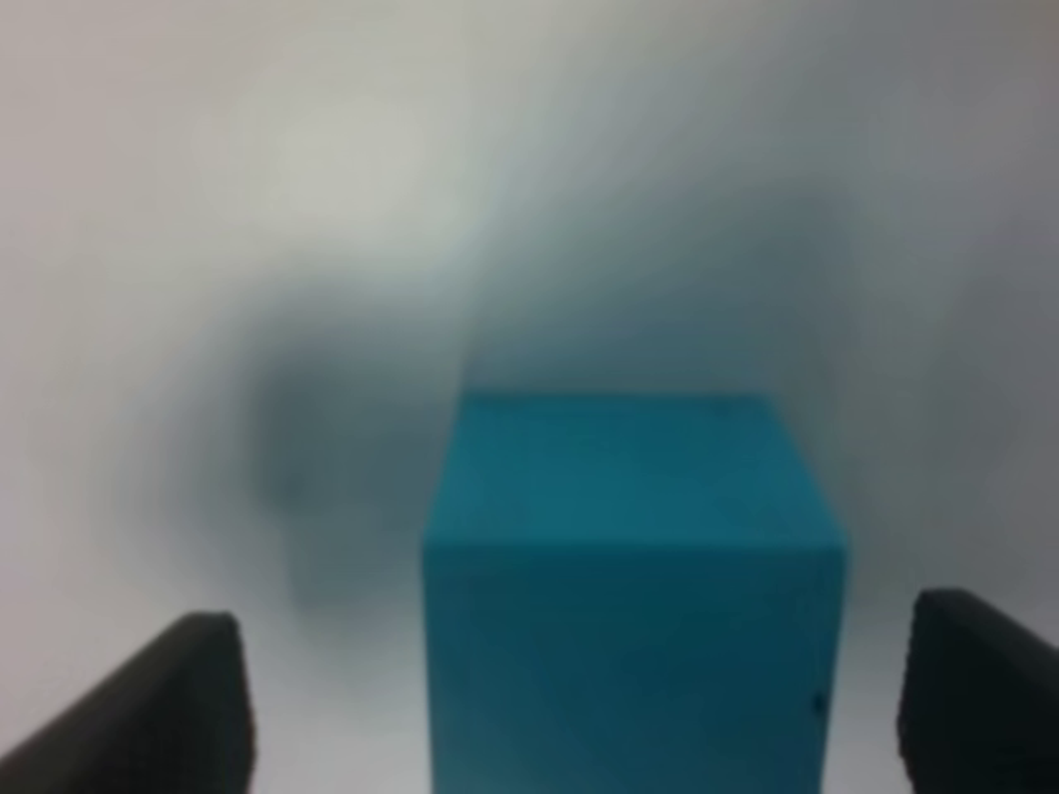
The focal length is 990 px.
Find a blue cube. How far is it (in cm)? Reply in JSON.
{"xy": [629, 579], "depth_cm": 9.5}
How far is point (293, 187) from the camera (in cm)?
11.6
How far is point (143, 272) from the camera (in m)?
0.120
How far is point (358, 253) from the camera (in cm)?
11.8
